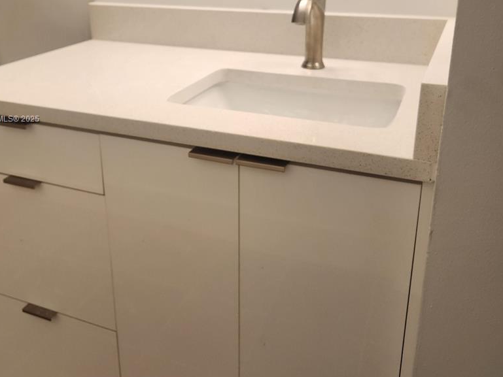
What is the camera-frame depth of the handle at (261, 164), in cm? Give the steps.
Edges: (235, 159), (286, 167)
Physical size across the line of sight ≈ 7.9 cm
Size in pixels = √((286 - 235)² + (167 - 159)²) = 52 px
Focal length ≈ 520 px
Depth = focal length · physical size / size in pixels = 520 · 7.9 / 52 = 79.0 cm
